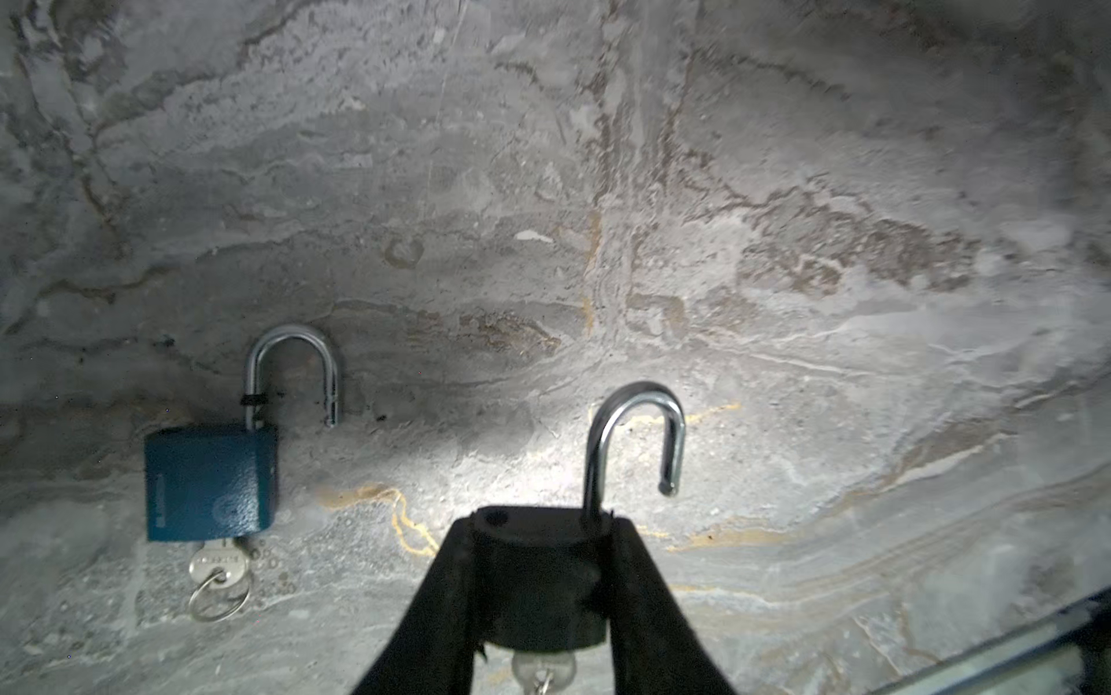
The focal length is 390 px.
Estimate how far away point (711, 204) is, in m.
0.166
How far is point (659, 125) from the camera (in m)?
0.161
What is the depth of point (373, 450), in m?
0.154
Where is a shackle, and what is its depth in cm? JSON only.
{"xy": [283, 331], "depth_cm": 14.4}
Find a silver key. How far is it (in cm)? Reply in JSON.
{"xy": [221, 556], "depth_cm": 14.1}
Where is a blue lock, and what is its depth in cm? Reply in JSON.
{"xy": [210, 464], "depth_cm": 13.4}
